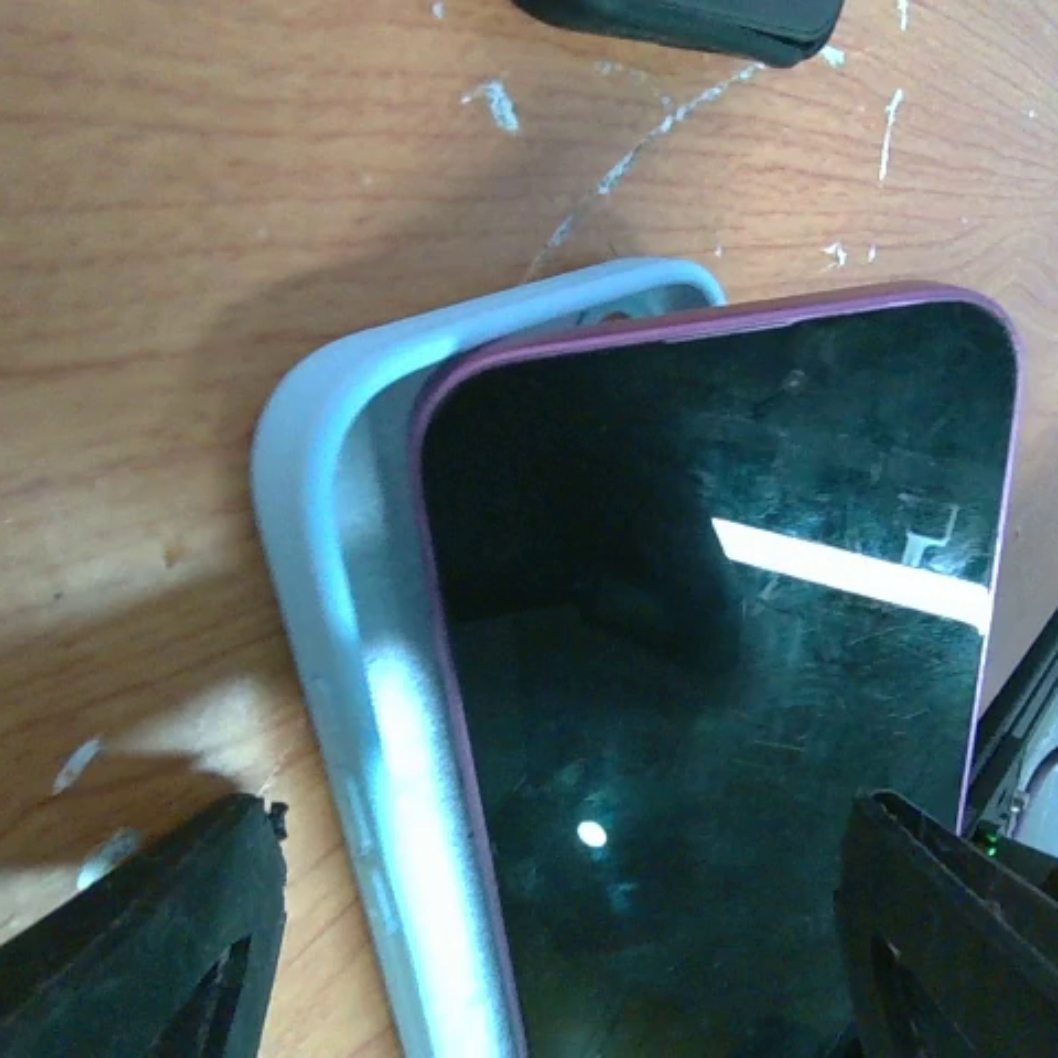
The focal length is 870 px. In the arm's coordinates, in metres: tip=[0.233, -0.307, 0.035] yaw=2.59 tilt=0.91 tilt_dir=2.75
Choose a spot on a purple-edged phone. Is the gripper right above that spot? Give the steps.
Purple-edged phone: at (713, 527)
Spot straight below the gripper: (491, 812)
Error right in the picture ≈ 0.026 m
Error up in the picture ≈ 0.031 m
Picture right, in the arm's axes = (cos(yaw), sin(yaw)) = (cos(2.59), sin(2.59)) = (-0.852, 0.524)
Picture up, in the arm's axes = (-sin(yaw), cos(yaw)) = (-0.524, -0.852)
Move = error right · picture right + error up · picture up = 0.026 · (-0.852, 0.524) + 0.031 · (-0.524, -0.852) = (-0.038, -0.013) m
New position = tip + move = (0.233, -0.307) + (-0.038, -0.013) = (0.195, -0.320) m
Length of the move = √((-0.038)² + (-0.013)²) = 0.040 m
Lined up (within 0.02 m)? 0.040 ≥ 0.02, so no
